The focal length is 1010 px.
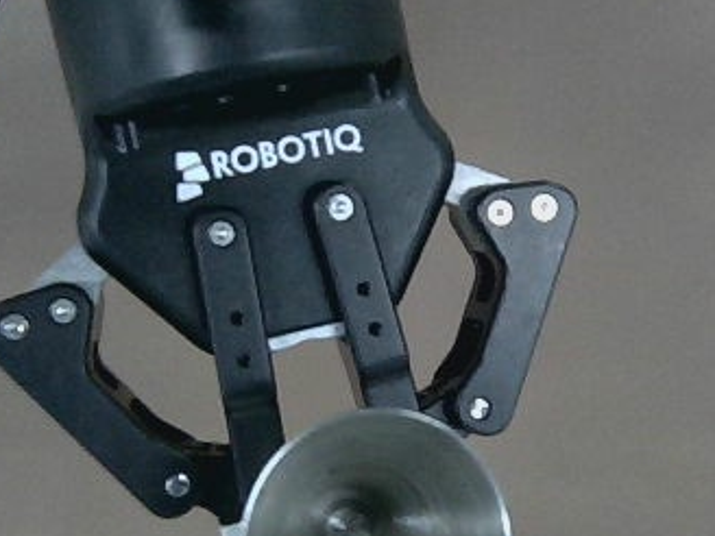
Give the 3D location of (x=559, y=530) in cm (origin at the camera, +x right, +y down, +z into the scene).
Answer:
(9.3, 12.2, 45.8)

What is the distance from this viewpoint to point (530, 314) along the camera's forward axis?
0.688 ft

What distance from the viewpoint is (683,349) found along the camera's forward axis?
19.23 inches

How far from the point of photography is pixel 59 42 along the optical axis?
19.5 cm

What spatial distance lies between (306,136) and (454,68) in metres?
0.371

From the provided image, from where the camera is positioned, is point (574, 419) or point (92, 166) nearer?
point (92, 166)

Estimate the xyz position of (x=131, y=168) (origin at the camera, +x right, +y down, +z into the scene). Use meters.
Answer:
(-0.043, -0.019, 0.197)

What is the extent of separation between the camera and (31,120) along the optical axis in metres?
0.559

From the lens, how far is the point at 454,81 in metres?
0.555

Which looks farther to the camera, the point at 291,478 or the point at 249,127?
the point at 249,127

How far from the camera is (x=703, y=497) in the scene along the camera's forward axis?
0.460 m

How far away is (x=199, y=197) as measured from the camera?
20.0 centimetres

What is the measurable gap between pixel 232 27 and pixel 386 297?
6.0 centimetres

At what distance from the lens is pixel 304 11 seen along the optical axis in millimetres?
182

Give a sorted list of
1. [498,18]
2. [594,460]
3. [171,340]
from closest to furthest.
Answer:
[594,460] < [171,340] < [498,18]

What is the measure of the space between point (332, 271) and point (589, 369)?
31.5 centimetres

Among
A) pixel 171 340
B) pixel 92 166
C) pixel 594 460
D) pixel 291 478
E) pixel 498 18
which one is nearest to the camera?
pixel 291 478

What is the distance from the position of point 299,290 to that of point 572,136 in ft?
1.197

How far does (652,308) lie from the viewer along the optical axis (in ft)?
1.634

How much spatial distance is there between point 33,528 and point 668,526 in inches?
11.64

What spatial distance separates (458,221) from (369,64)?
43 millimetres

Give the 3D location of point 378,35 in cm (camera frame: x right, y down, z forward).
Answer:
(0.4, -4.3, 19.1)

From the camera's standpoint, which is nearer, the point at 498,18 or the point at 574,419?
the point at 574,419
